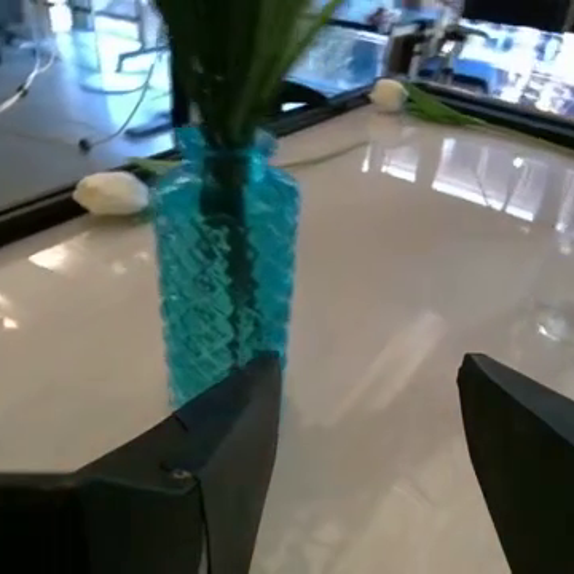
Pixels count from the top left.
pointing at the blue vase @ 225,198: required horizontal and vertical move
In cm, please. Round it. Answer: left by 3, up by 3
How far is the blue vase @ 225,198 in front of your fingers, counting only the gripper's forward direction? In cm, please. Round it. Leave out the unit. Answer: 4
